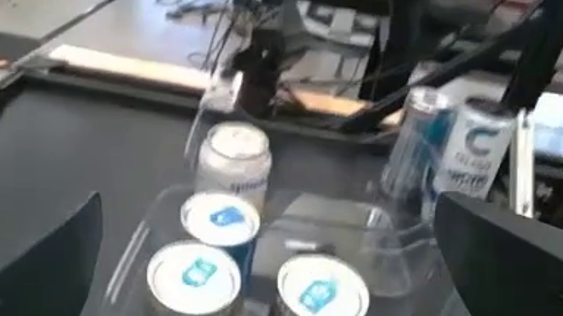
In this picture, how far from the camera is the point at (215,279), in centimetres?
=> roughly 26.6 centimetres
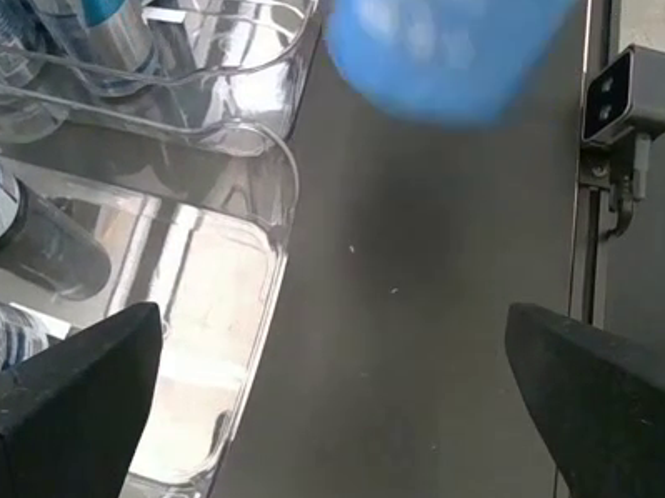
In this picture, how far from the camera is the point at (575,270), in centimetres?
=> roughly 32.3 centimetres
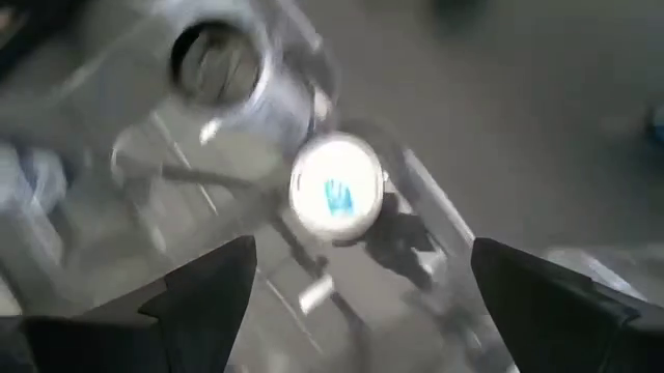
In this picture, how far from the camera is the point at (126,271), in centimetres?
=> roughly 35.5 centimetres
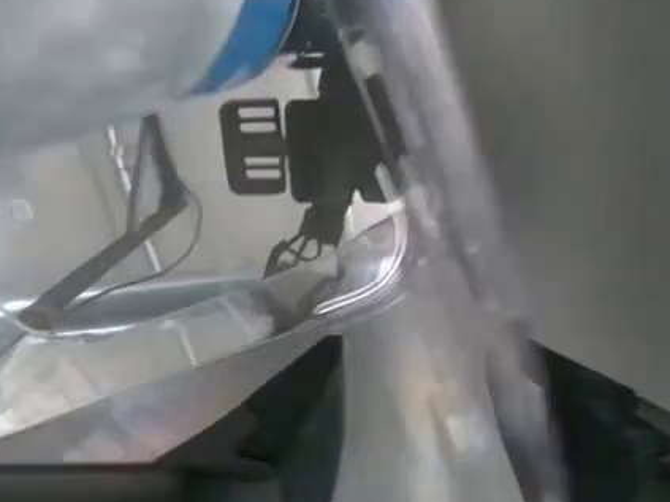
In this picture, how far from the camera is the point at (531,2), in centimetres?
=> roughly 14.6 centimetres
